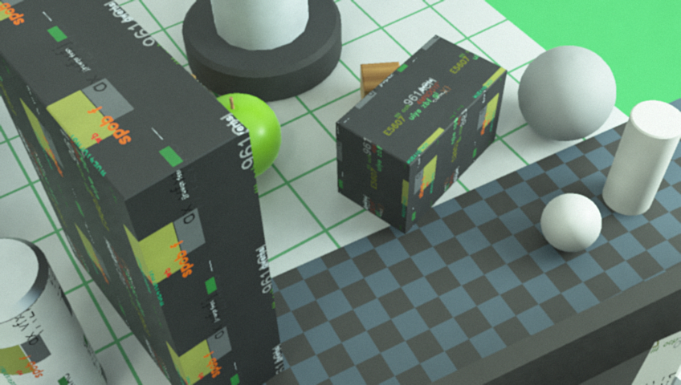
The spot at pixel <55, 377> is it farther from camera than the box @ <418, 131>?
no
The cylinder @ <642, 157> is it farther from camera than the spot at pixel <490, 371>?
yes
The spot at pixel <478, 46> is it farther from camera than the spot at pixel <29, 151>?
yes
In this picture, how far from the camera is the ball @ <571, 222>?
0.549m
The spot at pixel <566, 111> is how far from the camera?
0.594m
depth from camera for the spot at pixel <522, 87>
0.618m
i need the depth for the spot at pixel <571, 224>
0.549m
